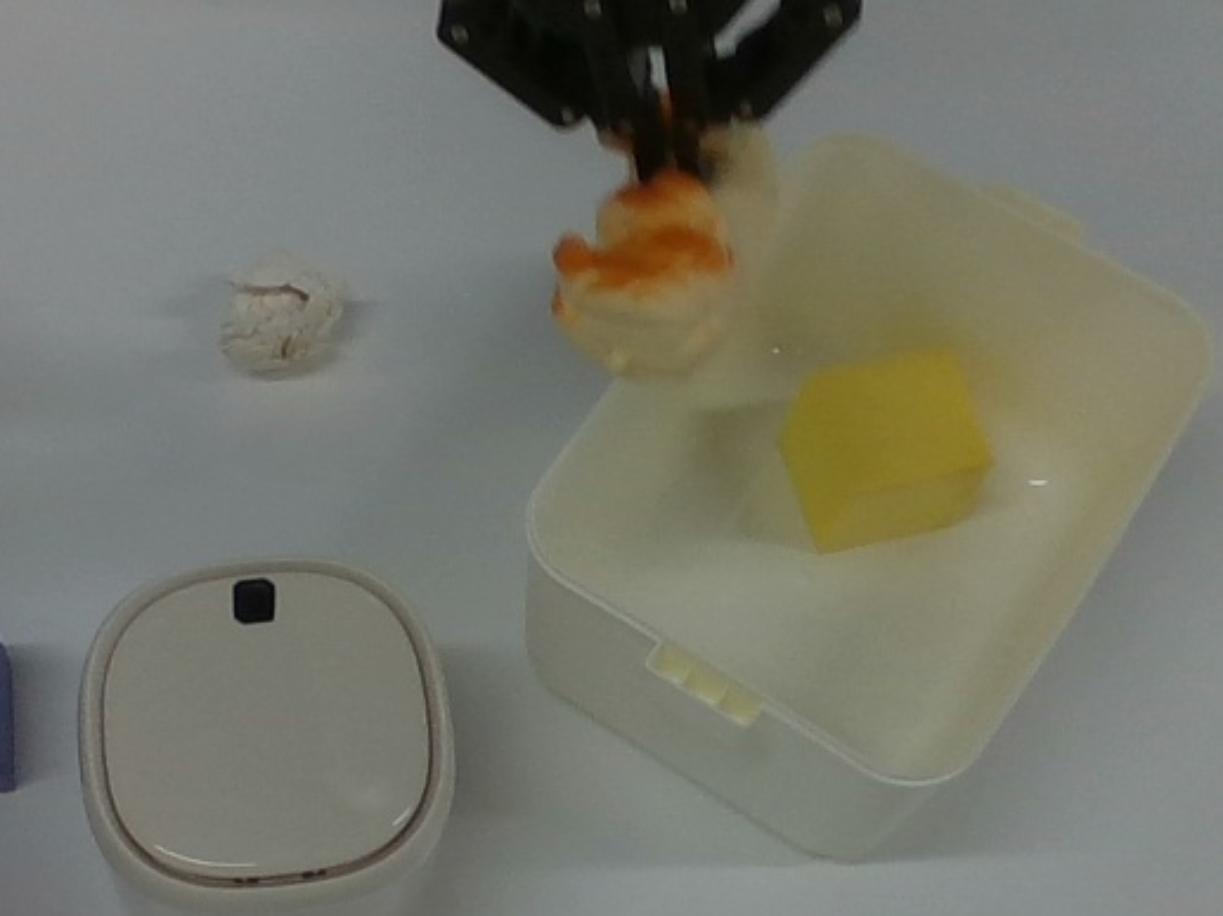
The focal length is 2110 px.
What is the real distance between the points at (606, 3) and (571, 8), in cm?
1.1
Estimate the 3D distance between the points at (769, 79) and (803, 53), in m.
0.016
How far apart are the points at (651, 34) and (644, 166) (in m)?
0.062
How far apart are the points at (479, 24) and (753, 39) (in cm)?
8.7
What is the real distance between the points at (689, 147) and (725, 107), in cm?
1.9
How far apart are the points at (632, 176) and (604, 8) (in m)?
0.093
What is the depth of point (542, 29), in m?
0.668
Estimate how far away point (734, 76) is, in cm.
66.1
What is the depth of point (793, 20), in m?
0.624
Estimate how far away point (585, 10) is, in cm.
62.3
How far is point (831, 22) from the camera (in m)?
0.622
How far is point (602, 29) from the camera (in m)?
0.630
